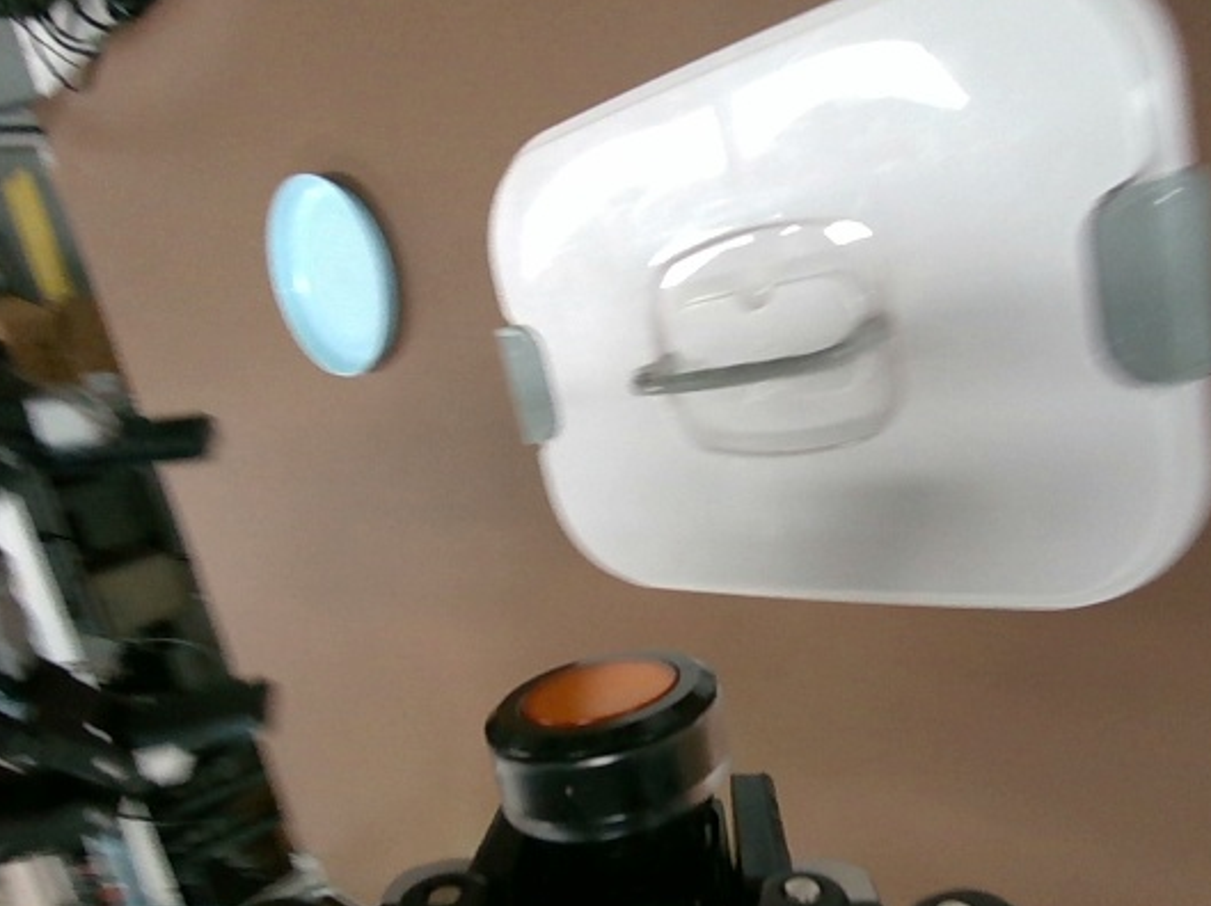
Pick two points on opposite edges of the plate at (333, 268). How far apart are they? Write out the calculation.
Physical size ≈ 18.2 cm
Edge pixels: (314, 174), (350, 374)
Size in pixels = √((350 - 314)² + (374 - 174)²) = 203 px
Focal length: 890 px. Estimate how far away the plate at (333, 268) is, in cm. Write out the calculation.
Depth = focal length · physical size / size in pixels = 890 · 18.2 / 203 = 79.8 cm
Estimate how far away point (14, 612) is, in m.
0.41
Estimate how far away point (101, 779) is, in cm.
42.1
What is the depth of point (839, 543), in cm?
39.8
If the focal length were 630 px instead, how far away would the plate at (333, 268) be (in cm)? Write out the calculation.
Depth = focal length · physical size / size in pixels = 630 · 18.2 / 203 = 56.5 cm
